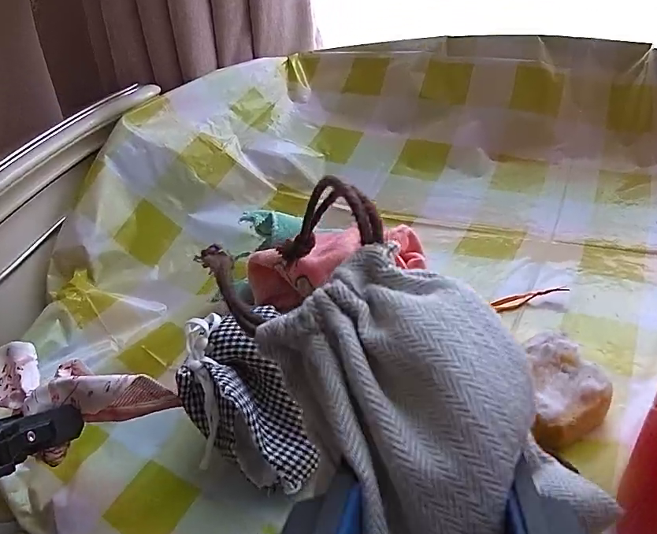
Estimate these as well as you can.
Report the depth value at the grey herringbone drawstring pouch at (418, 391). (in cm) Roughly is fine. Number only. 11
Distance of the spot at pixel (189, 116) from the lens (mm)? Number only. 536
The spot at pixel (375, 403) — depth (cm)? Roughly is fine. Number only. 11
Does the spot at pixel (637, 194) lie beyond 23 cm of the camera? Yes
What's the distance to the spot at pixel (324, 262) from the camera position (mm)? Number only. 299
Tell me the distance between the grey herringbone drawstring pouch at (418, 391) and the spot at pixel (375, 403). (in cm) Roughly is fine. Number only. 1
